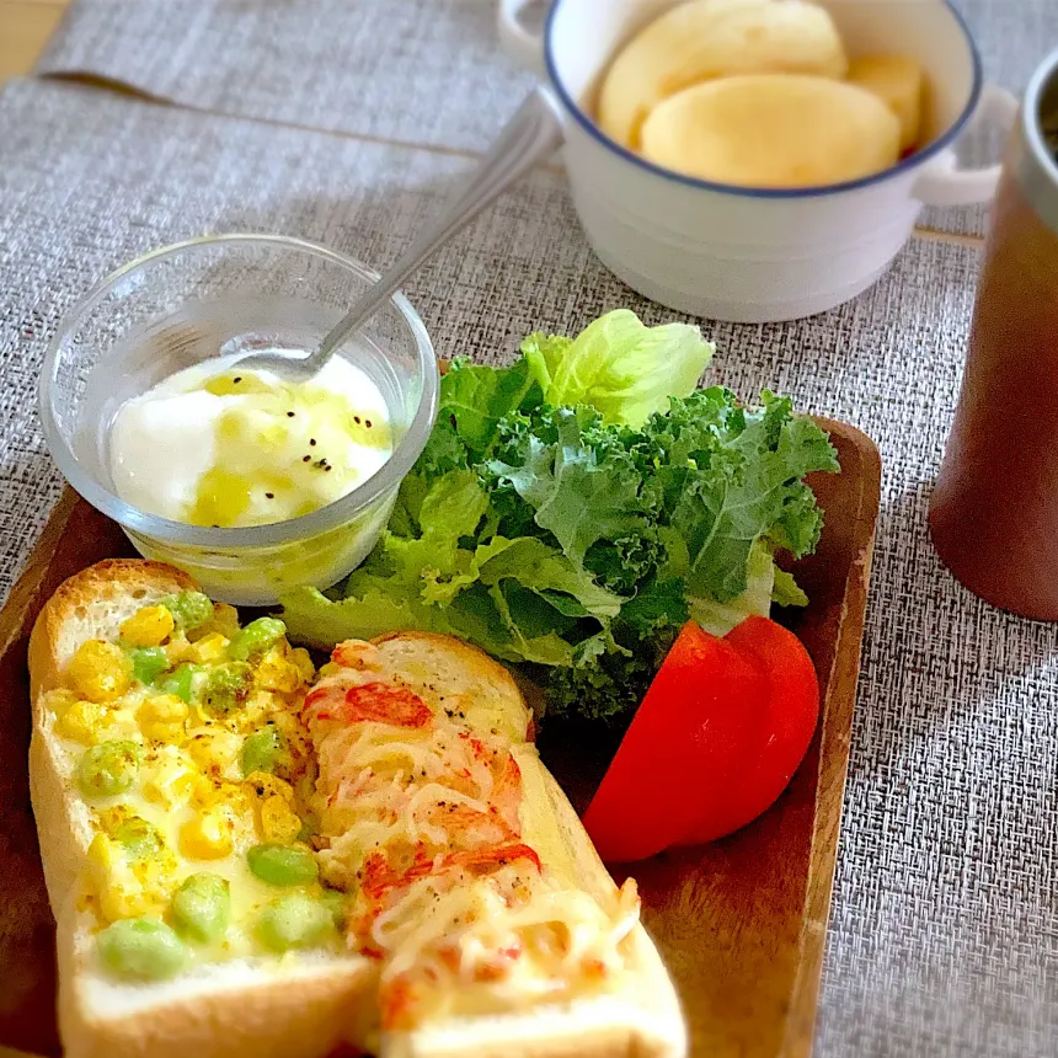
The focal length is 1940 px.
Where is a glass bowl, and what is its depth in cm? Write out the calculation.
Pixel: (209, 326)
Edge pixels: (80, 304), (394, 492)
Apparent span = sqrt((394 - 80)^2 + (492 - 304)^2) = 366 px
Real span: about 8.8 cm
Depth = focal length * real span / apparent span = 1940 * 8.8 / 366 = 46.6 cm
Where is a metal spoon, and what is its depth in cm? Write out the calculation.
Pixel: (438, 231)
Edge pixels: (278, 377), (556, 111)
Apparent span = sqrt((556 - 278)^2 + (377 - 111)^2) = 385 px
Real span: about 8.7 cm
Depth = focal length * real span / apparent span = 1940 * 8.7 / 385 = 43.8 cm
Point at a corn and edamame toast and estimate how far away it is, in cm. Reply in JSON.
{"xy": [181, 842], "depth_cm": 38.5}
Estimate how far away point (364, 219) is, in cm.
57.3
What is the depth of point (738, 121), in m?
0.52
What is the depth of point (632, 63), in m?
0.54
